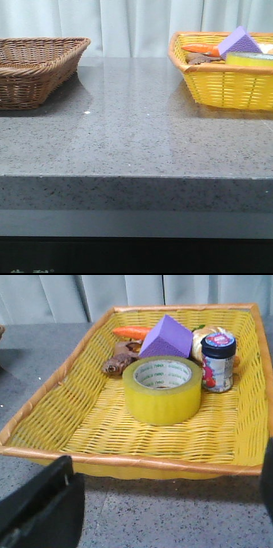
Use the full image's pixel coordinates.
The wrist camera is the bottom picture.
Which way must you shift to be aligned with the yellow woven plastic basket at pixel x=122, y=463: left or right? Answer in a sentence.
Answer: Relative to my fingers, the yellow woven plastic basket at pixel x=122, y=463 is on my left.
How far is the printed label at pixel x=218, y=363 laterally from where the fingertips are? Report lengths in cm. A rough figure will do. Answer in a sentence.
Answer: To line the gripper up with the printed label at pixel x=218, y=363, it needs to move 7 centimetres right.
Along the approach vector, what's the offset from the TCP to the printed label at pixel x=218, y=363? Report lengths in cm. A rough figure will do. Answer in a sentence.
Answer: To be level with the printed label at pixel x=218, y=363, the gripper must still advance 32 centimetres.
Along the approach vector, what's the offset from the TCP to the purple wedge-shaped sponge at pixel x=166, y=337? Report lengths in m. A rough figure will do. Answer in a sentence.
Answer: In the gripper's forward direction, the gap from the tips to the purple wedge-shaped sponge at pixel x=166, y=337 measures 0.37 metres.
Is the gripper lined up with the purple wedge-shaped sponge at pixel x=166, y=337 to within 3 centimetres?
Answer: yes
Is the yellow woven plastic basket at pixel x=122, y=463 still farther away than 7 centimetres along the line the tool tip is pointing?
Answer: yes
